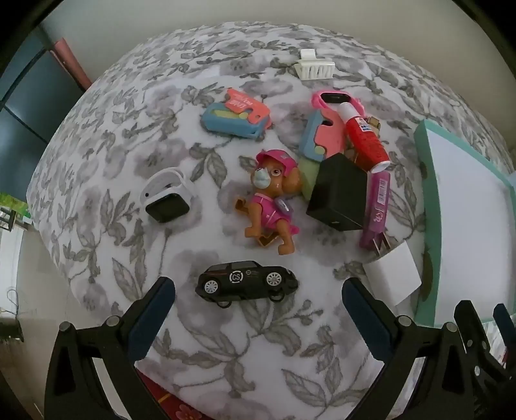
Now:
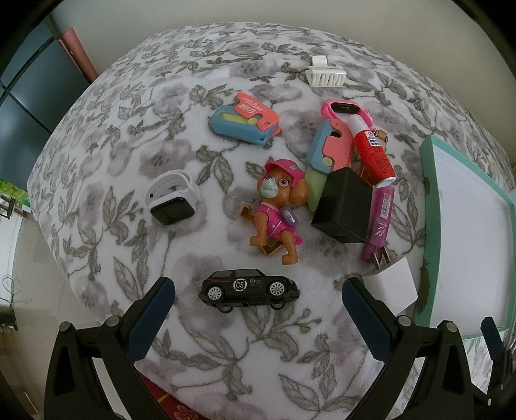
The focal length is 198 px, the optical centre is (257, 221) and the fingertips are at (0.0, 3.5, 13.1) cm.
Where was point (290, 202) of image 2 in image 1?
[284, 191]
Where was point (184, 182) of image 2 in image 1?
[178, 178]
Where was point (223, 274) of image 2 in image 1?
[219, 267]
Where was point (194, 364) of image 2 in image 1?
[195, 362]
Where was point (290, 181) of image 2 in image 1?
[282, 170]
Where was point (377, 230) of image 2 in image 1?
[375, 216]
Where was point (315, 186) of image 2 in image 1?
[309, 175]
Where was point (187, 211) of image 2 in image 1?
[182, 207]
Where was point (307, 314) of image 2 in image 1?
[308, 305]
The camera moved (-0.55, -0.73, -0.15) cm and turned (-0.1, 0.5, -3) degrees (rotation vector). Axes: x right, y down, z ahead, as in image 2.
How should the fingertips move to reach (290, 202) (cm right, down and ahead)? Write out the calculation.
Same point in image 1: (284, 191)
Lens distortion: small
Without the rotation = (284, 191) rotated by (0.1, -0.5, 3) degrees = (284, 192)
Disparity in y = 192 - 202 = -10 px
Pixels from centre = 192 - 221 = -29 px
Depth = (focal length * move down - pixels from centre * move ahead) / disparity = (198 * (-0.73) - (-29) * (-0.15)) / (-10) = (-144.54 - 4.35) / (-10) = -148.89 / (-10) = 14.9 cm
Right of the camera = (x - centre x) * depth / focal length = (290 - 257) * 14.9 / 198 = 2.5 cm
Down from the camera = (y - centre y) * depth / focal length = (202 - 221) * 14.9 / 198 = -1.4 cm
From the fingertips = (right, down, depth) - fingertips = (2.5, -1.4, 14.9) - (0.0, 3.5, 13.1) = (2.5, -4.9, 1.8) cm
Between the fingers? no
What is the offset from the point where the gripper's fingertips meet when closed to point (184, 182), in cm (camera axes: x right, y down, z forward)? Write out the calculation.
Same point in image 1: (178, 178)
Lens distortion: small
Without the rotation = (178, 178) rotated by (0.1, -0.5, 3) degrees = (178, 173)
Disparity in y = 173 - 182 = -9 px, too small to triangulate
Depth: about 18.5 cm
Right of the camera: about -7.3 cm
Down from the camera: about -4.0 cm
From the fingertips = (right, down, depth) - fingertips = (-7.3, -4.0, 18.5) - (0.0, 3.5, 13.1) = (-7.3, -7.5, 5.4) cm
Between the fingers? no
